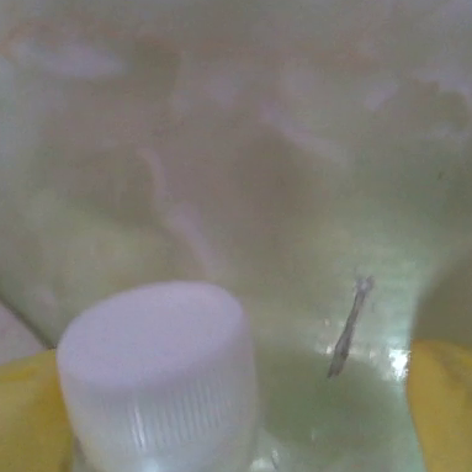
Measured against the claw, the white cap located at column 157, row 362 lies left.
